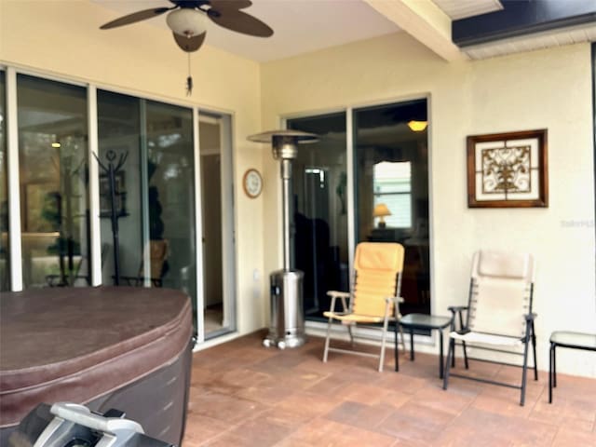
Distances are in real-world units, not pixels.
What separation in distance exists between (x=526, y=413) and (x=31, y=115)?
4.02m

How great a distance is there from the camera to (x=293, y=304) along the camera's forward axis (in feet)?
16.3

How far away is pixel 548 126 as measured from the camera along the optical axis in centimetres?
402

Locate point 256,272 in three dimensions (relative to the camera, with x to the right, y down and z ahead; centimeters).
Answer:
(-47, 56, 560)

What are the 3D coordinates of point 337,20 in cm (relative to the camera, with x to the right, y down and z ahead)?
(35, -180, 438)

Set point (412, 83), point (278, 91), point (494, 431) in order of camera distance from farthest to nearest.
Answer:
point (278, 91) → point (412, 83) → point (494, 431)

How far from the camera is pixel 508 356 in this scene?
4.22 metres

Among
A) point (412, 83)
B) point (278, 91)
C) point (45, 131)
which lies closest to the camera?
point (45, 131)

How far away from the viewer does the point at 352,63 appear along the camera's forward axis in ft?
16.3

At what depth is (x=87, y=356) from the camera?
128 cm

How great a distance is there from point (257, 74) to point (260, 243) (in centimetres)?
193

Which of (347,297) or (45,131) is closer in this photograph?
(45,131)

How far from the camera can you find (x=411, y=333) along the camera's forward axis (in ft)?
14.4

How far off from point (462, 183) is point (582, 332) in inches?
60.5

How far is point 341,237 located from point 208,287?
233cm

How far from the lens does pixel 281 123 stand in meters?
5.55

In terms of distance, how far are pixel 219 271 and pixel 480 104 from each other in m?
4.02

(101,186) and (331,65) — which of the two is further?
(331,65)

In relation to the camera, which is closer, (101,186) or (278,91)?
(101,186)

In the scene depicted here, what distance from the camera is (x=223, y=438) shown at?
9.59 ft

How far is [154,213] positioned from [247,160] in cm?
132

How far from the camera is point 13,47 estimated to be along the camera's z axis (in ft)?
11.3

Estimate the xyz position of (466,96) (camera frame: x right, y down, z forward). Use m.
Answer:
(1.49, -1.13, 4.37)
